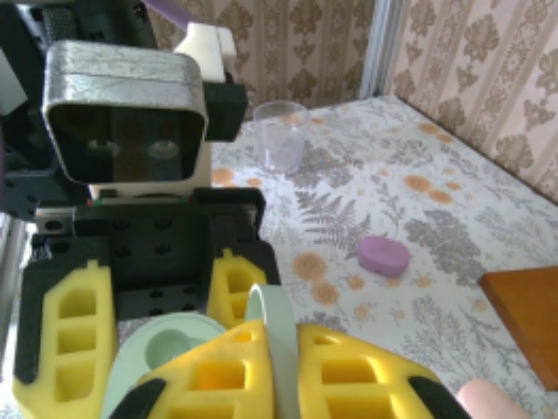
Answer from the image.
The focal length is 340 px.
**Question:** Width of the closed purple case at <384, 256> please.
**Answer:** Measured across, the closed purple case at <384, 256> comes to 0.058 m.

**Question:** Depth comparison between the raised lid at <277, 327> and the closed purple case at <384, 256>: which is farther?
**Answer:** For the raised lid at <277, 327> versus the closed purple case at <384, 256>, the deeper object is the closed purple case.

